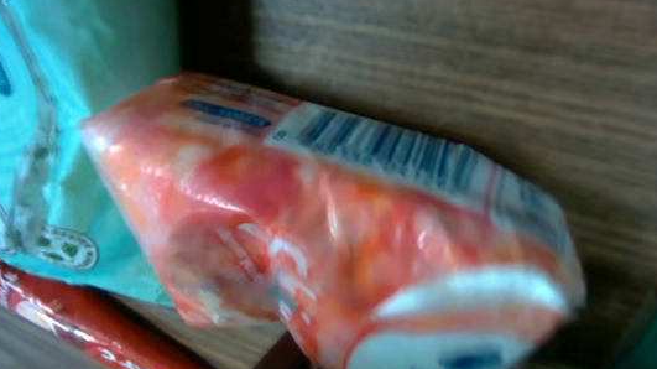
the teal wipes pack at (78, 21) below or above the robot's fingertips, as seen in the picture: above
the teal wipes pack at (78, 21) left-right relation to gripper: left
